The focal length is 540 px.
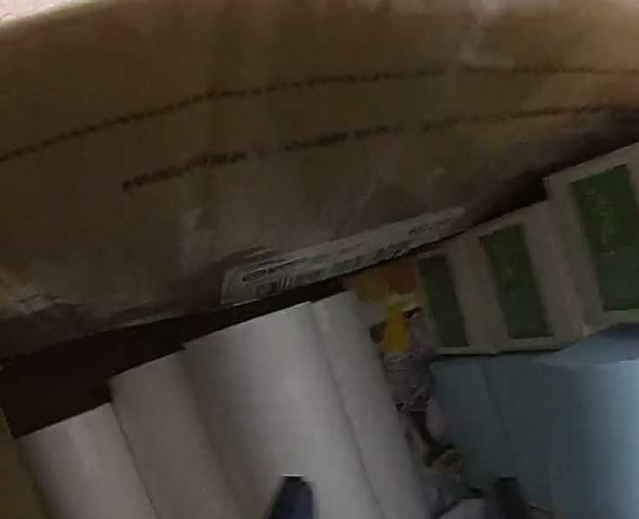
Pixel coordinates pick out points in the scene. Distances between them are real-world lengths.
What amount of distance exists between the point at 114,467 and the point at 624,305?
17.0 centimetres

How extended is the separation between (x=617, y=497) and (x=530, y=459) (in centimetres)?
4.9

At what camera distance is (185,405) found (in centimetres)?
17.8

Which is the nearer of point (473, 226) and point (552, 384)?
point (552, 384)

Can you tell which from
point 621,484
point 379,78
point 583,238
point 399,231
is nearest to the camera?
point 379,78

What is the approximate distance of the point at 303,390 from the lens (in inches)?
7.32

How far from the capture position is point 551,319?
0.506 feet

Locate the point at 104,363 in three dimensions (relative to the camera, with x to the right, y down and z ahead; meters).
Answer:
(-0.077, 0.033, 0.176)

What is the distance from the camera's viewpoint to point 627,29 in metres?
0.08

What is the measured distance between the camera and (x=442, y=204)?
14.7 centimetres

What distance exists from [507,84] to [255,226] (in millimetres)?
58

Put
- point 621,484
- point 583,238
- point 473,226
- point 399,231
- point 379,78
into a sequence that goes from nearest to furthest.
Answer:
point 379,78 → point 621,484 → point 583,238 → point 399,231 → point 473,226

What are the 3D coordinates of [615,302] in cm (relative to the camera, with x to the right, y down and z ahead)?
(7.9, 1.0, 12.9)

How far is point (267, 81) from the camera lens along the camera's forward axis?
6.7cm

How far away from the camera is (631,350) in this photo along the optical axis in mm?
118

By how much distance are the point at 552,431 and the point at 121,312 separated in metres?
0.12

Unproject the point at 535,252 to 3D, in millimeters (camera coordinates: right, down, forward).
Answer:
(66, -4, 156)

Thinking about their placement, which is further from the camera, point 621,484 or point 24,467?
point 24,467

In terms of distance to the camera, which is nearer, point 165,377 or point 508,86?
point 508,86

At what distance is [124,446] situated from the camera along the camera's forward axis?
0.17 m

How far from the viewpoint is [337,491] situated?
0.18 meters

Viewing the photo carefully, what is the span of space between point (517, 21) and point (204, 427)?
0.16m
